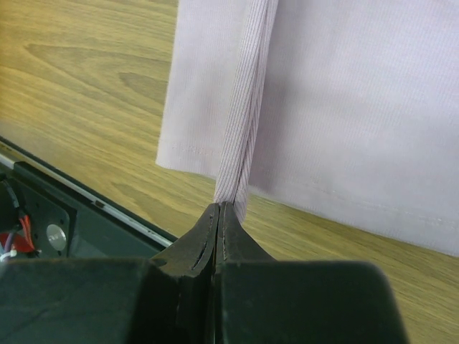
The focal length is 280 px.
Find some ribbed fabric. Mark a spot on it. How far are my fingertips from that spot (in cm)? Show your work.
Where the fingertips would meet: at (221, 210), depth ≈ 14.9 cm
Ribbed fabric: at (246, 94), depth ≈ 15.1 cm
Ahead = object depth - fingertip depth = 15.1 - 14.9 = 0.2 cm
Right of the fingertips ≈ 1.3 cm
Down from the fingertips ≈ -6.1 cm
Straight-line distance = √(ahead² + right² + down²) = √(0.2² + 1.3² + (-6.1)²) = 6.2 cm
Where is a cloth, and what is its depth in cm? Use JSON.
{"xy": [356, 148], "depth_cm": 16.0}
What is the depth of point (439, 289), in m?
0.159
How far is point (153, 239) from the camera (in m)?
0.251
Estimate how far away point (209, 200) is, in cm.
21.5
